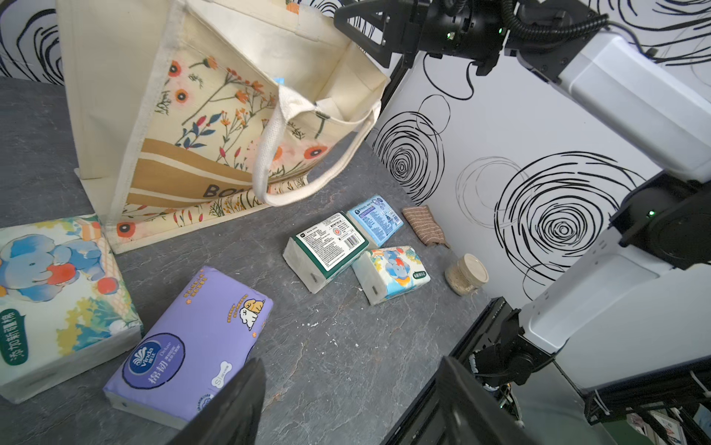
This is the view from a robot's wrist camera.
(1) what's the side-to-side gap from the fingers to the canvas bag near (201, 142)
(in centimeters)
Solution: Should be 16.1 cm left.
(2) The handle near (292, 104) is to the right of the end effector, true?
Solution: no
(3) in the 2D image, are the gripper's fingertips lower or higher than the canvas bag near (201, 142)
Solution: In the 2D image, the gripper's fingertips appear lower than the canvas bag near (201, 142).
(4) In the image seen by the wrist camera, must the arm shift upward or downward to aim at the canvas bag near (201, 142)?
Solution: Direction: up.
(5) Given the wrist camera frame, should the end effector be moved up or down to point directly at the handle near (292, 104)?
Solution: That's a move up.
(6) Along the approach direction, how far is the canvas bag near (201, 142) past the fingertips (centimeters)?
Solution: 21.0 cm or so.
